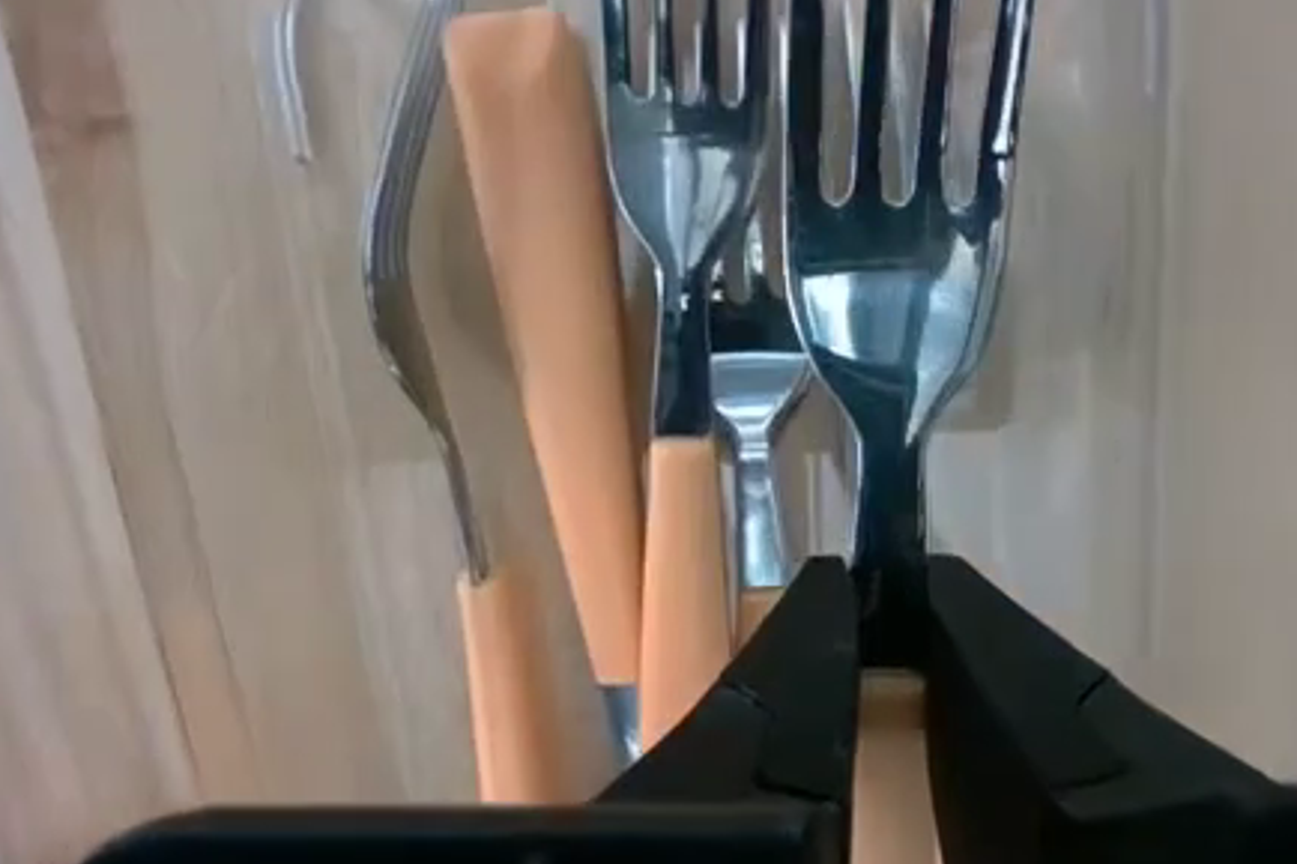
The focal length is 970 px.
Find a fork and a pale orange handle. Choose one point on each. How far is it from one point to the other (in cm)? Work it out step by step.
Fork: at (682, 133), depth: about 13.2 cm
Pale orange handle: at (518, 61), depth: about 14.0 cm
Difference across the image: about 2.8 cm
Depth difference = 14.0 - 13.2 = 0.8 cm
Total distance = sqrt(difference across the image^2 + depth difference^2) = sqrt(2.8^2 + 0.8^2) = 2.9 cm
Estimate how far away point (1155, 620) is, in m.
0.192
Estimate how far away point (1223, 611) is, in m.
0.193
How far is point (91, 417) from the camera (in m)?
0.165
